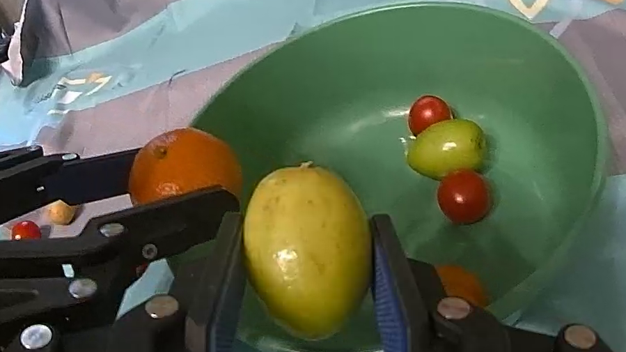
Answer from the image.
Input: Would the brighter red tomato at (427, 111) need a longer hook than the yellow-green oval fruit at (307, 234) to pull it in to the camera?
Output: yes
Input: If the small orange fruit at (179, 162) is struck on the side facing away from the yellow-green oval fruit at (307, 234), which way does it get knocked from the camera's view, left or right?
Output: right
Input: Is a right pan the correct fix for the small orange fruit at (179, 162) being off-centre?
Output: no
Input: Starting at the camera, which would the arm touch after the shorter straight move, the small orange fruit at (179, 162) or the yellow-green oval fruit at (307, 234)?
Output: the yellow-green oval fruit
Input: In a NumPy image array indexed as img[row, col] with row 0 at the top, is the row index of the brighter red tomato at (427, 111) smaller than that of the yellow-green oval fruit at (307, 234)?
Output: yes
